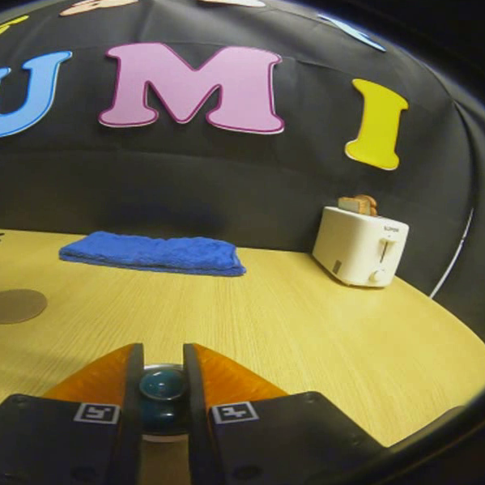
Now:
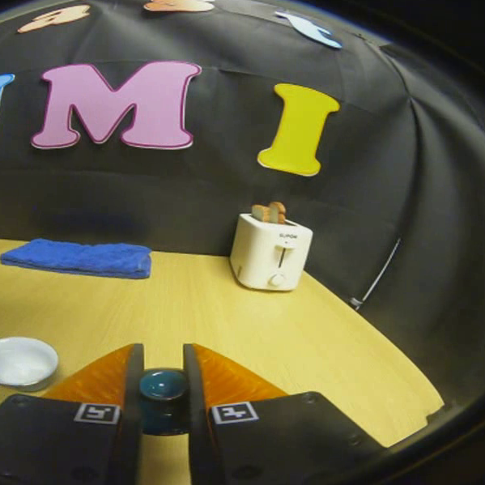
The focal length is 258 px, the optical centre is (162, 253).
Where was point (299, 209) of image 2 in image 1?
[380, 204]
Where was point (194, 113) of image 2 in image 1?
[282, 99]
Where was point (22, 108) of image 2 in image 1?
[83, 85]
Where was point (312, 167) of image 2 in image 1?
[392, 161]
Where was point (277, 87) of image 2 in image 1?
[354, 81]
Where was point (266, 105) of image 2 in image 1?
[347, 98]
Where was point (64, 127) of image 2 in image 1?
[139, 104]
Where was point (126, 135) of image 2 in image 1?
[213, 116]
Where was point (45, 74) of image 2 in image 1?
[110, 50]
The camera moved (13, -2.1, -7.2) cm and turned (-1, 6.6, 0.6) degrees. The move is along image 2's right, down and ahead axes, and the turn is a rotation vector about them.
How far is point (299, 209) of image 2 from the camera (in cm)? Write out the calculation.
Match in image 1: (380, 204)
Lens distortion: too large to triangulate
Depth ≈ 59.5 cm
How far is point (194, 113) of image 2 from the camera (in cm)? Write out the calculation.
Match in image 1: (282, 99)
Lens distortion: too large to triangulate
Depth ≈ 51.2 cm
